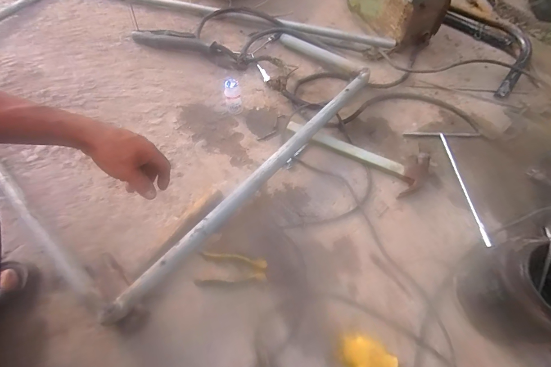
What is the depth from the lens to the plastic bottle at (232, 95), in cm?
81.9
